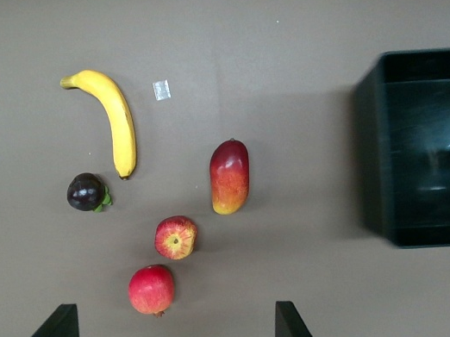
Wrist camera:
### With 12 o'clock as straight ahead, which is closer to the direction of the banana at (119, 120) for a viewer at the camera looking where it looks: 9 o'clock or 3 o'clock?
9 o'clock

### Looking from the bottom of the picture upward, is the small white scrap at (161, 90) seen earlier than the apple at (176, 237)?
no

### In a coordinate system for this image where y increases upward, would the banana at (119, 120) get a lower y value than the apple at (176, 237)?
no

### Suppose a fan blew on the box at (369, 146) from the side that faces away from the centre of the picture. Which way would it get pushed, right or left?
left

